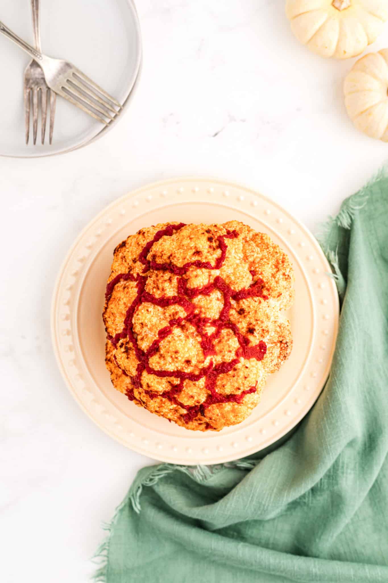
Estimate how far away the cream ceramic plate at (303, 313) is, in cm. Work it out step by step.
Endpoints: (51, 322), (338, 322)
Real size ≈ 25.9 cm
Size in pixels = 338 - 51 = 287 px
Focal length ≈ 1030 px
Distance from the camera = focal length × real size / size in pixels = 1030 × 25.9 / 287 = 93.0 cm
